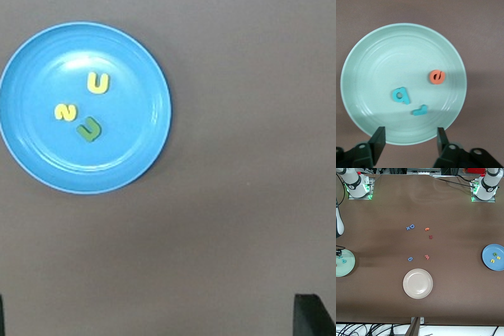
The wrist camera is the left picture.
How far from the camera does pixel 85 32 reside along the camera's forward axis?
54.0 centimetres

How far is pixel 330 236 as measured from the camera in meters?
0.61

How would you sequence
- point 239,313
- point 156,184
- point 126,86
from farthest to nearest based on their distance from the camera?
point 239,313 → point 156,184 → point 126,86

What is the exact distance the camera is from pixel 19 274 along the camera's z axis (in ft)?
2.08

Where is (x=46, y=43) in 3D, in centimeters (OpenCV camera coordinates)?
(-13.7, -14.0, 54.7)

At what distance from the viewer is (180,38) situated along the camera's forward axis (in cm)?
55.6

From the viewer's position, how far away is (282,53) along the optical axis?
559 millimetres

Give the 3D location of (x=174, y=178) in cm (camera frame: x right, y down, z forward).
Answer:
(0.8, 1.1, 59.8)

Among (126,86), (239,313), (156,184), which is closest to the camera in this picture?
(126,86)

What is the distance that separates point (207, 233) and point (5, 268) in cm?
25.5

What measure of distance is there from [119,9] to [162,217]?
253 millimetres

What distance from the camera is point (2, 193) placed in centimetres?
60.6

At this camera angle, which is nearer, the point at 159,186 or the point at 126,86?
the point at 126,86

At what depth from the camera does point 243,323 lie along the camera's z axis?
64.6 centimetres

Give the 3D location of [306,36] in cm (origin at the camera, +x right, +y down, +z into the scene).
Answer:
(16.0, -15.3, 55.3)

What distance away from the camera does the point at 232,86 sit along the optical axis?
569 millimetres

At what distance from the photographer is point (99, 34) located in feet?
1.78

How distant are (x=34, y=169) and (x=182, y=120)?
18.1 cm

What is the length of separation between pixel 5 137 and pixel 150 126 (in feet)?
0.54

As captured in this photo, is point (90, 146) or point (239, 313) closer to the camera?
point (90, 146)

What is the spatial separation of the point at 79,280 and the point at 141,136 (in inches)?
8.01

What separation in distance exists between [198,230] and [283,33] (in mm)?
257

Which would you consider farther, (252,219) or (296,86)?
(252,219)
